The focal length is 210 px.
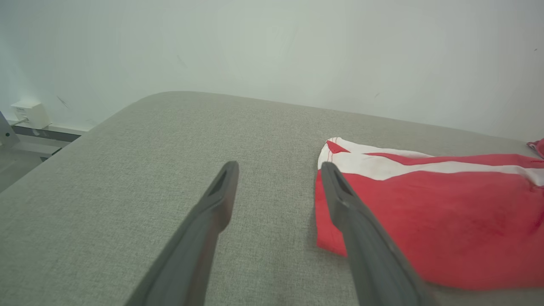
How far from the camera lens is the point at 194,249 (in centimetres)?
6.5

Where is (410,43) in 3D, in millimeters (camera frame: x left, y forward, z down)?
(-364, 525, -311)

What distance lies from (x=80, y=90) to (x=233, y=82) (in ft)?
1.820

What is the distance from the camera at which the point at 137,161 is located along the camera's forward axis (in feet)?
0.838

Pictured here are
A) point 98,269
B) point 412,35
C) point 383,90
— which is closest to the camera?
point 98,269

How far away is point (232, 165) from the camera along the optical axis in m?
0.102

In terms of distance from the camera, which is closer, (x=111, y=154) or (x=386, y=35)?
(x=111, y=154)

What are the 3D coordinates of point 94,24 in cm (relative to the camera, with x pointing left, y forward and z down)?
(51.2, 56.3, -39.6)

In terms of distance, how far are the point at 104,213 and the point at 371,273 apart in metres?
0.237

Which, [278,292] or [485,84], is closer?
[278,292]

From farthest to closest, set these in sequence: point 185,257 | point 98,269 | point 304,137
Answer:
1. point 304,137
2. point 98,269
3. point 185,257

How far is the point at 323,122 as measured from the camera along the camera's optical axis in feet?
1.237

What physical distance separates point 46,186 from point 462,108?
0.943 meters

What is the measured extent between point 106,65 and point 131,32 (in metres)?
0.154

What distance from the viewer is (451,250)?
0.173 m

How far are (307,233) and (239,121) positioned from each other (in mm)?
223

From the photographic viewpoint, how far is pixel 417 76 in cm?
56.9

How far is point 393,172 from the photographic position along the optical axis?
9.55 inches

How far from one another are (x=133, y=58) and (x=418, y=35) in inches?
31.65

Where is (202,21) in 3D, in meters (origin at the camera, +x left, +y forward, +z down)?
(0.184, 0.540, -0.375)

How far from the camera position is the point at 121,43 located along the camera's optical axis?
0.588m

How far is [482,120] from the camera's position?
61.9 cm
